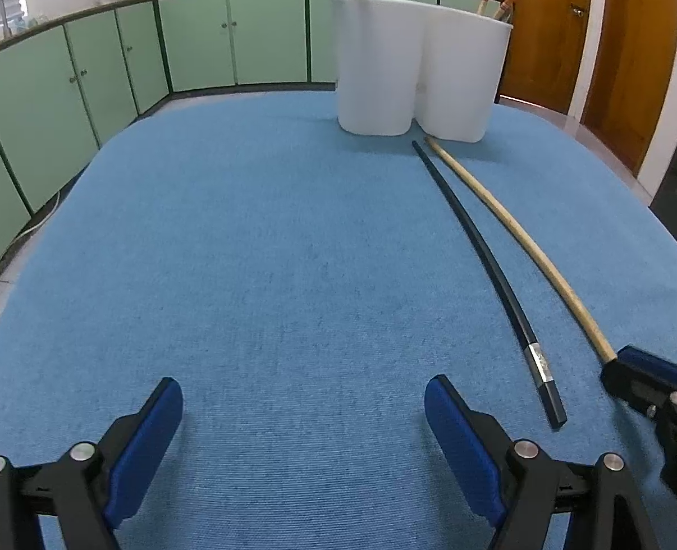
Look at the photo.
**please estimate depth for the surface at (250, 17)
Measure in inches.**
Approx. 59.7 in.

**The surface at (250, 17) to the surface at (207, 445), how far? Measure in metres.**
Approx. 2.130 m.

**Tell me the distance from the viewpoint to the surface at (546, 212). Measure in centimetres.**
Approx. 22.1 cm.

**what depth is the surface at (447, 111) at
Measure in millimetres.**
Approx. 263 mm.

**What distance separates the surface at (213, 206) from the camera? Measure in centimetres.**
Approx. 20.3 cm.

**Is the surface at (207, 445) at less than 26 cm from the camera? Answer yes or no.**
Yes.

